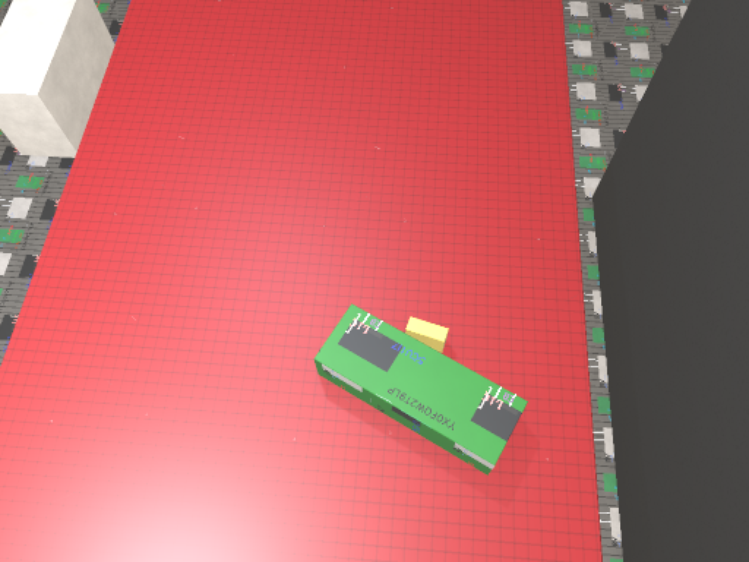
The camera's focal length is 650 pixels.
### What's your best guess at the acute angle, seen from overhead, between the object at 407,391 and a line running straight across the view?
31°.

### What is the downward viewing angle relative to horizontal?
63°.

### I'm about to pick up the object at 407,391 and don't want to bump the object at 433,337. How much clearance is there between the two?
0.013 meters.

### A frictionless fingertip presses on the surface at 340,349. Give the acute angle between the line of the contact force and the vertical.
0°.

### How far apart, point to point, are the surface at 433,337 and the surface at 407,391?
0.090 meters.

